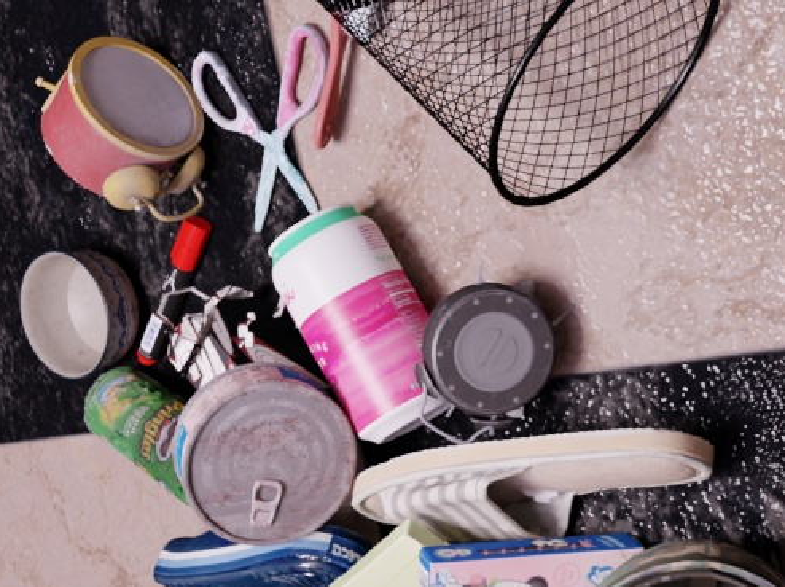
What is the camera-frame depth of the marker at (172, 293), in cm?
124.8
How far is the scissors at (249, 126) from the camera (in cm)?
114.7
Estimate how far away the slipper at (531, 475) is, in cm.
101.9
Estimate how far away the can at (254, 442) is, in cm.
107.5
